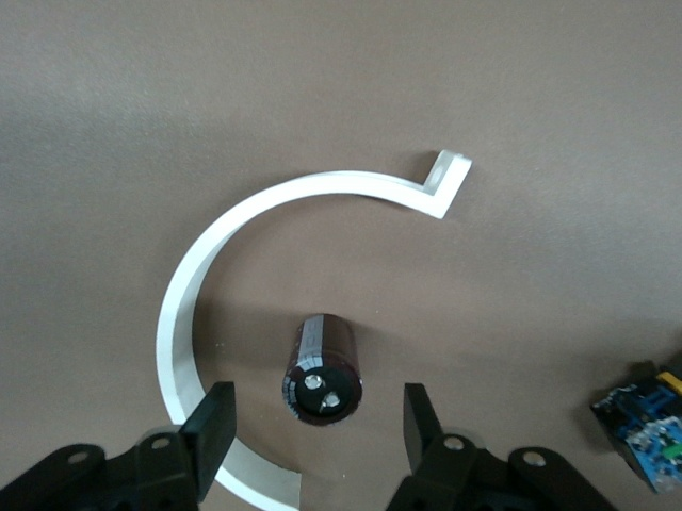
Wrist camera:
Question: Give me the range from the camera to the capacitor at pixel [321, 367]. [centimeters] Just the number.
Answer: 14.9

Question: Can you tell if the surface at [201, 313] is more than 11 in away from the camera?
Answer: no

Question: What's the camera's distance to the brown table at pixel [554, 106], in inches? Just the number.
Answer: 6.9

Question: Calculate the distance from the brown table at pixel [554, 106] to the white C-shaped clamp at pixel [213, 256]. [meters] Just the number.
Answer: 0.158

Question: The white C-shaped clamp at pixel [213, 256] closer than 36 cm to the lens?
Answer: yes

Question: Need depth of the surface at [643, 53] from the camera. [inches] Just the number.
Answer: 6.7

